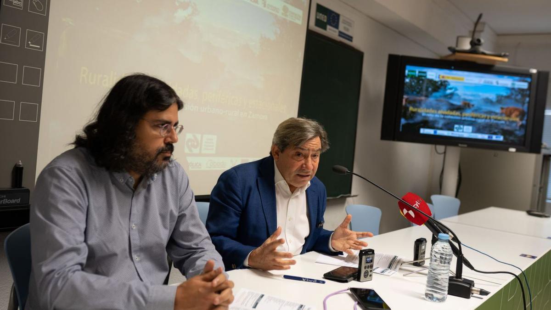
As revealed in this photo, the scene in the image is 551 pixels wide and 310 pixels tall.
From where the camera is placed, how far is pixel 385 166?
5961 millimetres

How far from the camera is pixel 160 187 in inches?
63.1

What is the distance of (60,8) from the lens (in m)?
2.33

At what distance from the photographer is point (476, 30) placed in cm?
701

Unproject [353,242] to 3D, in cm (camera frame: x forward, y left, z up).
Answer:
(216, -37, -41)

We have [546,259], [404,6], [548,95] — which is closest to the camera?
[546,259]

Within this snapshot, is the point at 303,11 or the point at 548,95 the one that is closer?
the point at 303,11

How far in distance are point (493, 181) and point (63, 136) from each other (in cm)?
607

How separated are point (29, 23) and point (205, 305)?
5.74ft

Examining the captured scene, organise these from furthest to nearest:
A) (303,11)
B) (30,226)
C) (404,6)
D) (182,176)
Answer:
(404,6)
(303,11)
(182,176)
(30,226)

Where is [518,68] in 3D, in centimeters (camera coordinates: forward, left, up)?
(525, -276, 98)

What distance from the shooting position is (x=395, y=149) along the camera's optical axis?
619cm

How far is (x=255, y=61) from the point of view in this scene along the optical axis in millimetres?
3537

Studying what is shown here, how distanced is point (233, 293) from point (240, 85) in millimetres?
2144

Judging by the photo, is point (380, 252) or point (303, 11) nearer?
point (380, 252)

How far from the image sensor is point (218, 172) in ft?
11.1

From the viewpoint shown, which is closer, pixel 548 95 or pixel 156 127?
pixel 156 127

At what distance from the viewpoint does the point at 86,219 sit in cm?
136

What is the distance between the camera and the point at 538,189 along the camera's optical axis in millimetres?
6668

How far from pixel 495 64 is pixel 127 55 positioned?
14.3 feet

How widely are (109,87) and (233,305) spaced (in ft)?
5.55

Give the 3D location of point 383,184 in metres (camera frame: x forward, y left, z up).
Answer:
(5.97, -1.39, -0.39)

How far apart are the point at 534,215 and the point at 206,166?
10.9 ft
